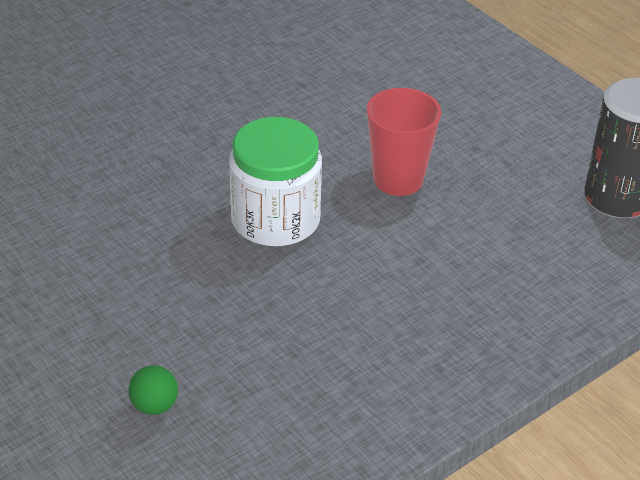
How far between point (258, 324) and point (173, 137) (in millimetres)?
273

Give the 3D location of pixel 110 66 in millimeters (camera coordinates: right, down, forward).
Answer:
(-224, -186, 1433)

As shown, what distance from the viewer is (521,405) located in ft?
3.608

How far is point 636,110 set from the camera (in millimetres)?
1194

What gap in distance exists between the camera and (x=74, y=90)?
1400mm

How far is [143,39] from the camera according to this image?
147.1cm

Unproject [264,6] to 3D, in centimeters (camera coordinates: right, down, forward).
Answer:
(-6.3, -26.6, 152.4)

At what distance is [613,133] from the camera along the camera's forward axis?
3.970ft

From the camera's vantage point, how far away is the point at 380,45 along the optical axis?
1.472 m

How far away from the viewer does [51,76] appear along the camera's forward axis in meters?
1.417

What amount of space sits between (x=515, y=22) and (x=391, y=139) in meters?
1.732

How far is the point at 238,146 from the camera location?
46.80 inches

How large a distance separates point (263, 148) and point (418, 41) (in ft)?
1.181

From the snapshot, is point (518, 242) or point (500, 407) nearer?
point (500, 407)

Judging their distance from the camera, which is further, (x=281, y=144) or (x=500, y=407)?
(x=281, y=144)

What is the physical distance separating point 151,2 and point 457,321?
58.4 cm

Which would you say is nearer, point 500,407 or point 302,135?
point 500,407
